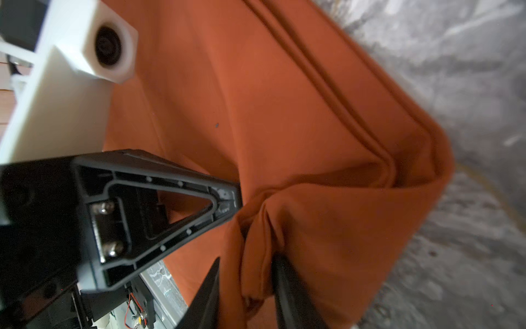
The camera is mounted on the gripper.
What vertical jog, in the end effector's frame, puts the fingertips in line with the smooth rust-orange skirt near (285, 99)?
up by 0.076 m
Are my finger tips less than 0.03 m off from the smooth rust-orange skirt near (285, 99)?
no
